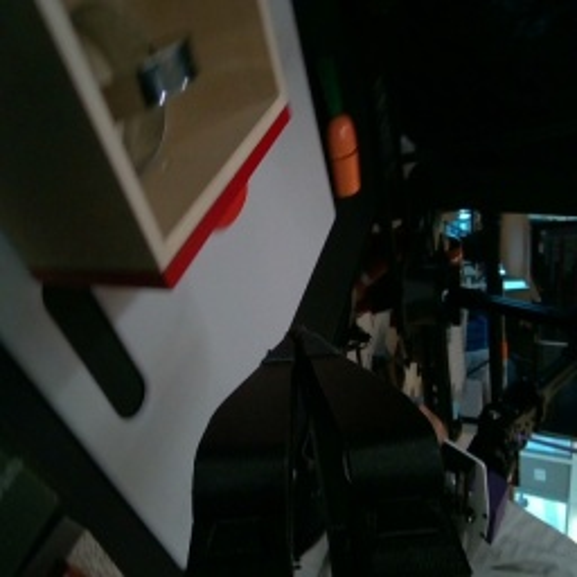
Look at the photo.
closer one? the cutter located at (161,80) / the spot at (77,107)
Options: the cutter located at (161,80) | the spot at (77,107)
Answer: the spot at (77,107)
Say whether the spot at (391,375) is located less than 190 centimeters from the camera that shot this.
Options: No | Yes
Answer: No
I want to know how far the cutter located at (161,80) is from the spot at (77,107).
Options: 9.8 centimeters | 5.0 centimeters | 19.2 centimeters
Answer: 5.0 centimeters
